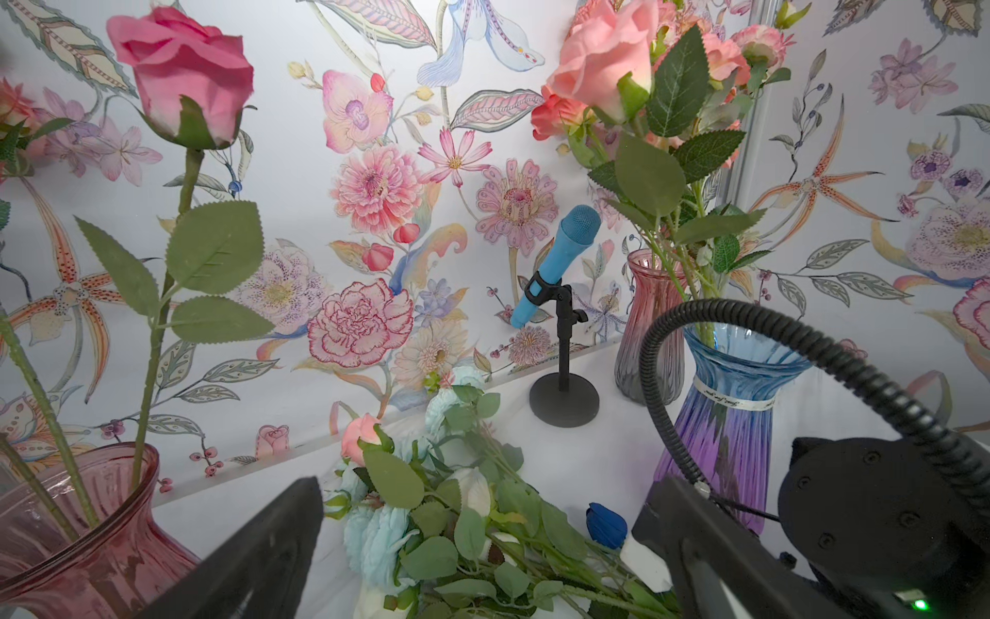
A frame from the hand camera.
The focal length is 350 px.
Compared with the jaws, is the blue microphone on the left or the right? Tell me briefly.
The blue microphone? right.
sideways move needed to align with the blue bud near x=606, y=525? Answer in a sentence.
My estimate is 120 millimetres to the right.
Looking at the image, is the vase near x=101, y=576 situated on the gripper's left or right? Tell me briefly.
Confirmed: left.
What planar nudge makes the fingers point straight at the long leafy green flower stem near x=194, y=156? Answer in a sentence.
I'd say 160 millimetres to the left and 69 millimetres up.
Suppose you drive the end effector forward by 100 millimetres. Would you still come up short of the blue bud near x=606, y=525? (Y/N)
Y
